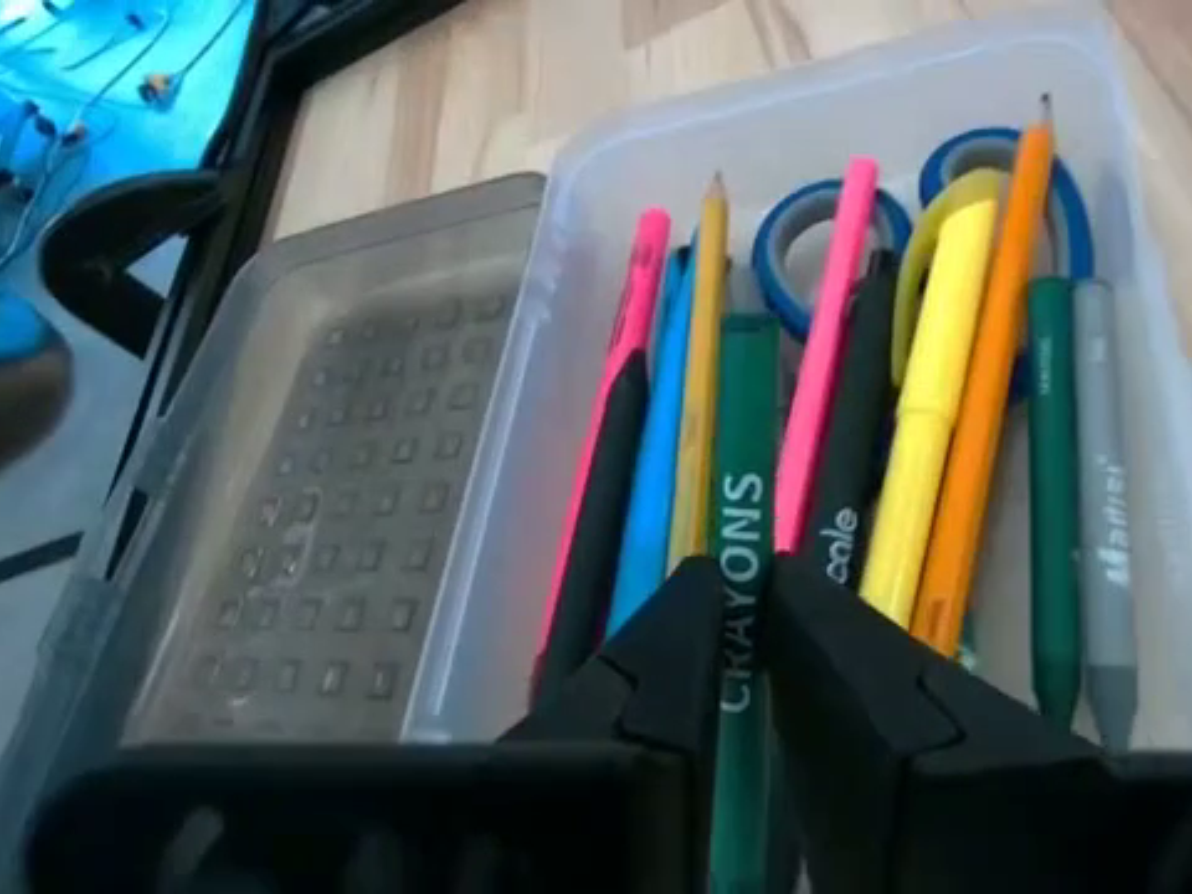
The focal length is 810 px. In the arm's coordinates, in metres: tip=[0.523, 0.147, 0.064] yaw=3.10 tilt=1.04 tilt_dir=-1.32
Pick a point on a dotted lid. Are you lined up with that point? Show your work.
Dotted lid: at (336, 497)
Where the gripper would land, going straight down: (751, 596)
Gap right in the image ≈ -0.145 m
Gap up in the image ≈ 0.080 m
Image right, in the arm's axes = (cos(yaw), sin(yaw)) = (cos(3.10), sin(3.10)) = (-0.999, 0.042)
Image up, in the arm's axes = (-sin(yaw), cos(yaw)) = (-0.042, -0.999)
Move = gap right × image right + gap up × image up = -0.145 × (-0.999, 0.042) + 0.080 × (-0.042, -0.999) = (0.141, -0.086) m
Goal = tip + move = (0.523, 0.147) + (0.141, -0.086) = (0.664, 0.061) m
Length of the move = √(0.141² + (-0.086)²) = 0.165 m
Lined up (within 0.02 m)? 0.165 ≥ 0.02, so no
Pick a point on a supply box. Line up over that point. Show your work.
Supply box: at (1128, 497)
Where the gripper would land, going straight down: (751, 596)
Gap right in the image ≈ 0.056 m
Gap up in the image ≈ 0.033 m
Image right, in the arm's axes = (cos(yaw), sin(yaw)) = (cos(3.10), sin(3.10)) = (-0.999, 0.042)
Image up, in the arm's axes = (-sin(yaw), cos(yaw)) = (-0.042, -0.999)
Move = gap right × image right + gap up × image up = 0.056 × (-0.999, 0.042) + 0.033 × (-0.042, -0.999) = (-0.057, -0.031) m
Goal = tip + move = (0.523, 0.147) + (-0.057, -0.031) = (0.466, 0.116) m
Length of the move = √((-0.057)² + (-0.031)²) = 0.065 m
Already lined up (within 0.02 m)? 0.065 ≥ 0.02, so no
